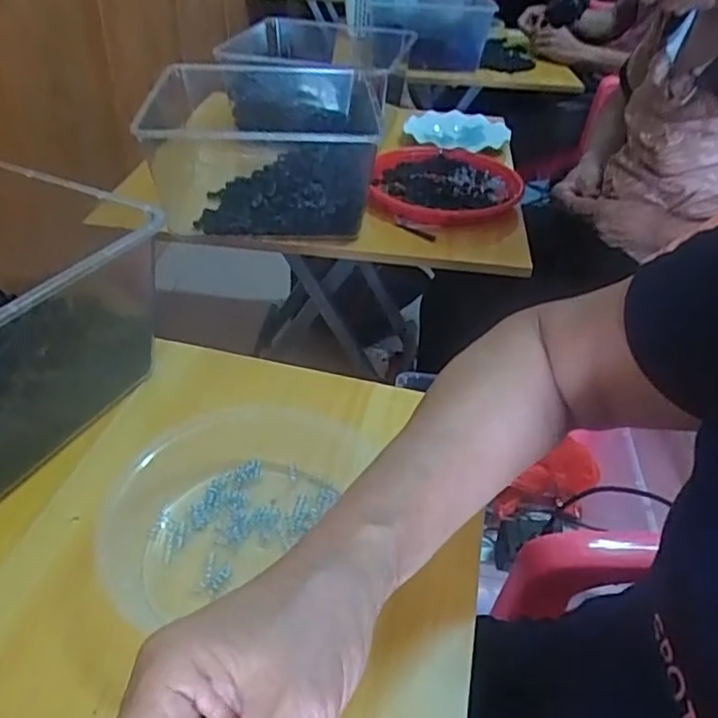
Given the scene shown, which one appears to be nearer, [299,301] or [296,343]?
[296,343]

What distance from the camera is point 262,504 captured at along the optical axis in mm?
449

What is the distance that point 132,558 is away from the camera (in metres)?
0.411

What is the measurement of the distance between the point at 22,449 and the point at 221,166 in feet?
2.561

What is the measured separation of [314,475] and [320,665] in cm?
26.4

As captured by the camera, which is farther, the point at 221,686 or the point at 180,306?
the point at 180,306

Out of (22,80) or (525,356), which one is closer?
(525,356)

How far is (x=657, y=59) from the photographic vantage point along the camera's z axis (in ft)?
2.729

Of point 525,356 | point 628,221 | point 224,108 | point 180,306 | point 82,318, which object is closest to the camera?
point 525,356

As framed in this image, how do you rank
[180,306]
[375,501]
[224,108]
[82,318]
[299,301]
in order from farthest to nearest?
[180,306], [299,301], [224,108], [82,318], [375,501]

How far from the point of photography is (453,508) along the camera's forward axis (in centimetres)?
32.3

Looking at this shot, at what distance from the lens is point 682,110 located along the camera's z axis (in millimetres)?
784

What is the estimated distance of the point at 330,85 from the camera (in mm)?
1185

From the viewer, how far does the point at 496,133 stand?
1145 mm

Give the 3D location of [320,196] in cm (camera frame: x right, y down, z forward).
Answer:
(-5.2, -21.7, 84.3)

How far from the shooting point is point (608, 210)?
33.56 inches

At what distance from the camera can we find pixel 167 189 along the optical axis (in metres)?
0.828

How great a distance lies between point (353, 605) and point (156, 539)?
0.751 ft

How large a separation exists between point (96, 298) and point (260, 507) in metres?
0.242

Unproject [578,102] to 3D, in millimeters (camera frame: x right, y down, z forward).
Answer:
(566, -663, 1627)

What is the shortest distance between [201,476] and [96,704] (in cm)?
16.5

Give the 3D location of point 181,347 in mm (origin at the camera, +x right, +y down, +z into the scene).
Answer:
(-165, -10, 585)

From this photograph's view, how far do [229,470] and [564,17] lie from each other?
726 millimetres
